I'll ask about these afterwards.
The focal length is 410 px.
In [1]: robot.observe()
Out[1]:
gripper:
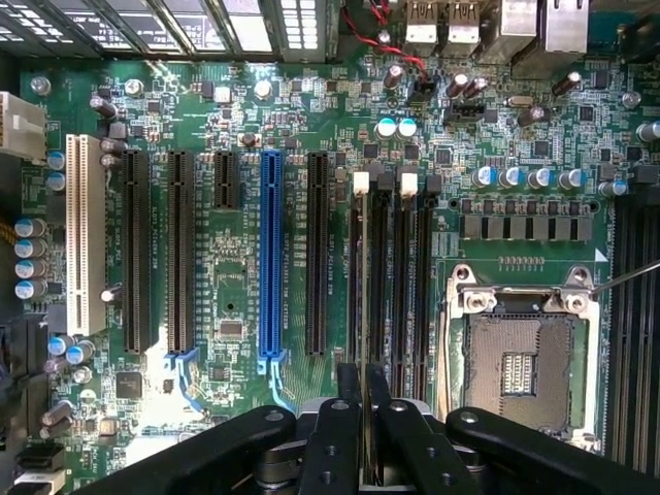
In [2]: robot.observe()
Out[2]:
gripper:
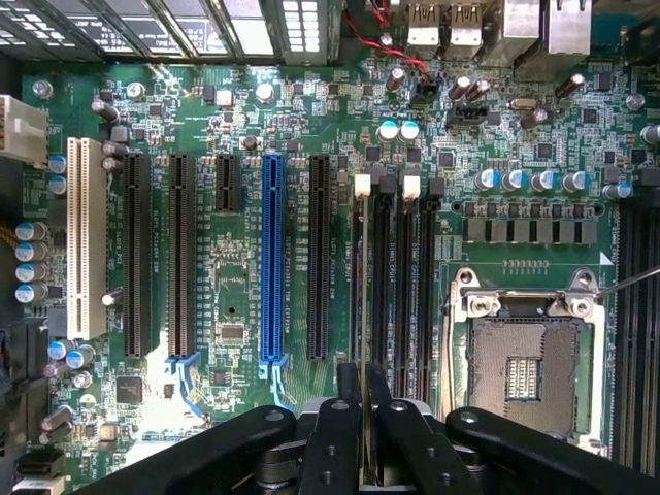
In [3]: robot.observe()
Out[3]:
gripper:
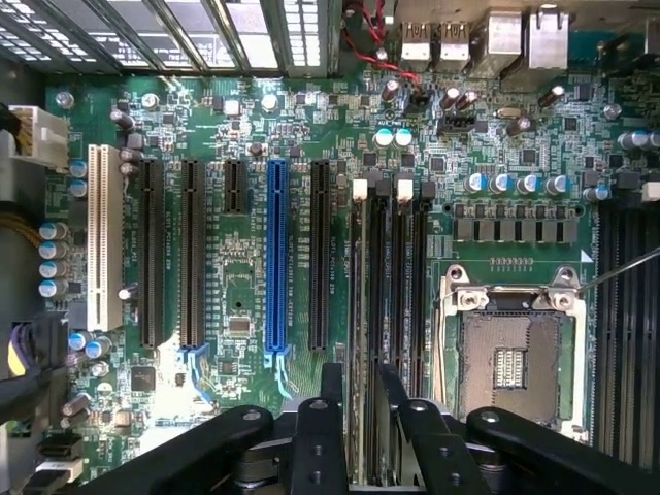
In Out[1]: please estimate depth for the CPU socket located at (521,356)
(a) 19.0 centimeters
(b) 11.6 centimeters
(a)
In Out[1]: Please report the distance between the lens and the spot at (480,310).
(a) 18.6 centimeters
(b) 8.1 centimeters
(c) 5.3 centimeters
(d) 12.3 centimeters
(a)
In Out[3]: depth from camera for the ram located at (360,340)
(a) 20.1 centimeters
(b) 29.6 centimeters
(a)
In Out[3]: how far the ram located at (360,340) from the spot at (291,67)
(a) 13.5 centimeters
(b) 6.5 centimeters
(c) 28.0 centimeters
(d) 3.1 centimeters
(a)
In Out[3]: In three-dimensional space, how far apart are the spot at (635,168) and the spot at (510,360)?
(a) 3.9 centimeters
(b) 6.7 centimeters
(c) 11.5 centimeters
(c)
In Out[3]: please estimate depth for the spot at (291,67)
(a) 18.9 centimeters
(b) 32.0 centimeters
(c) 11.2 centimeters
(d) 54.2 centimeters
(a)
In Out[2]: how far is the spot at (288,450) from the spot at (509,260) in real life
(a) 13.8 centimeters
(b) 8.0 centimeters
(a)
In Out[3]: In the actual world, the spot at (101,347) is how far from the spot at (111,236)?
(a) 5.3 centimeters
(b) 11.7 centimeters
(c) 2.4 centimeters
(a)
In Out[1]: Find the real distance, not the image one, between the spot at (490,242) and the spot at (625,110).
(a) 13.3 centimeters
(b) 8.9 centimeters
(b)
